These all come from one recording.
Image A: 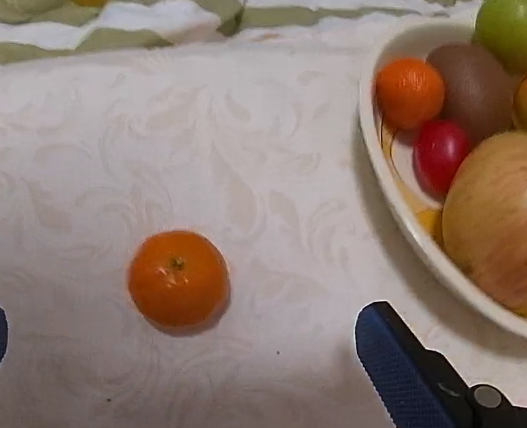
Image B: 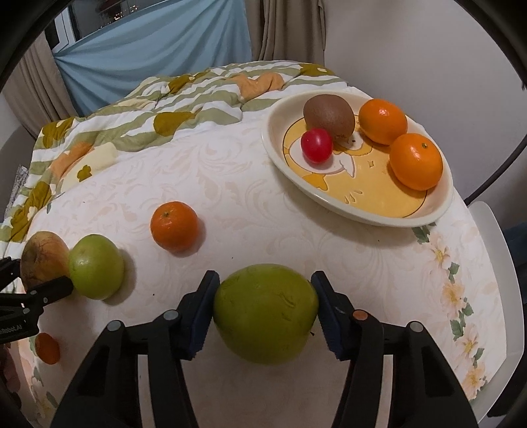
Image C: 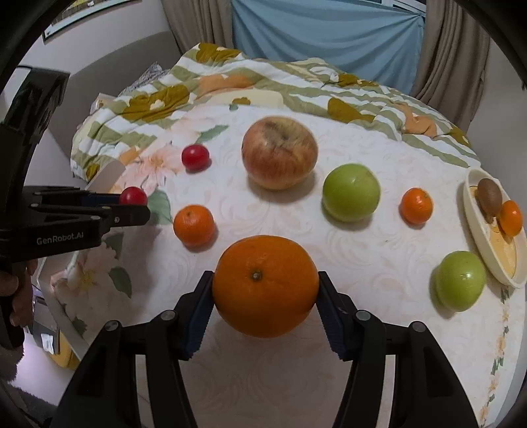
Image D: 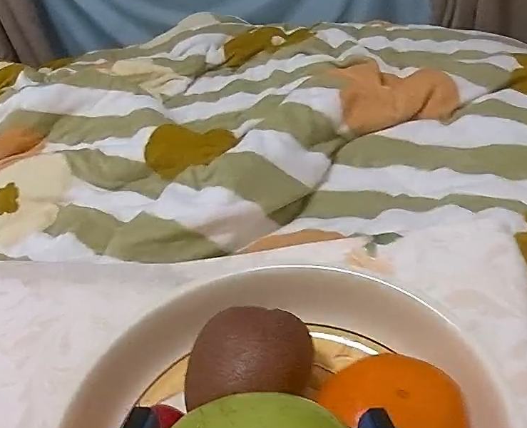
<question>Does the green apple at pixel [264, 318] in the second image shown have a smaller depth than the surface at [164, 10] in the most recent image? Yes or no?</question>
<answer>Yes</answer>
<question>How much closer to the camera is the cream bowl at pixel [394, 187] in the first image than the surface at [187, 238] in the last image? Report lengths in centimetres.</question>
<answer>34.0 centimetres</answer>
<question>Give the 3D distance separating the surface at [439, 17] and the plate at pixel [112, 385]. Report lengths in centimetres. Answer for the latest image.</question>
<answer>130.0 centimetres</answer>
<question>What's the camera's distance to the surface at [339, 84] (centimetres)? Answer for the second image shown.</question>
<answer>62.9 centimetres</answer>
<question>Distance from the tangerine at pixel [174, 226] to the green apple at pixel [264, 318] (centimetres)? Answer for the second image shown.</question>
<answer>8.8 centimetres</answer>
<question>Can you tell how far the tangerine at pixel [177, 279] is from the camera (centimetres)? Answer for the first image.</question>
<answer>14.1 centimetres</answer>
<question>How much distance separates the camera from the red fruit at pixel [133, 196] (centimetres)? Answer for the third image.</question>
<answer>15.5 centimetres</answer>
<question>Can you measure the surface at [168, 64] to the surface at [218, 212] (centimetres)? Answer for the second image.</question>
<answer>140.2 centimetres</answer>
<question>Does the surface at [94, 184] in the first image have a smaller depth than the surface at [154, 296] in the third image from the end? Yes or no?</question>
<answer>No</answer>
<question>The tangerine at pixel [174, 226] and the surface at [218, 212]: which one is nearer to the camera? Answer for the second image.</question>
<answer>The tangerine at pixel [174, 226]</answer>
